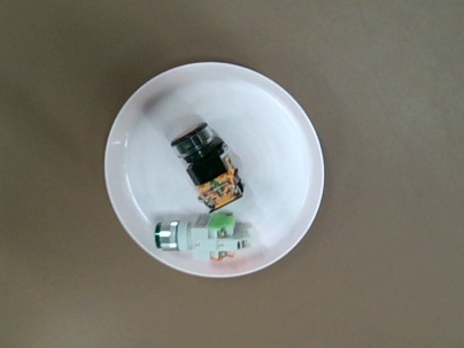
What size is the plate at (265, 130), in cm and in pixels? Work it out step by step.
Actual span: about 18.3 cm
Opposite edges: (105, 169), (323, 169)
Apparent span = 323 - 105 = 218 px
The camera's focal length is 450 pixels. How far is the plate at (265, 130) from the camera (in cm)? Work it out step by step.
Distance from the camera = focal length * actual span / apparent span = 450 * 18.3 / 218 = 37.8 cm
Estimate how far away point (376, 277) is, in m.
0.399
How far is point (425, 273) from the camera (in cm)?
39.2
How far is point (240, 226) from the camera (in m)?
0.390
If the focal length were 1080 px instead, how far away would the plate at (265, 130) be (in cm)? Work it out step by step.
Distance from the camera = focal length * actual span / apparent span = 1080 * 18.3 / 218 = 90.7 cm
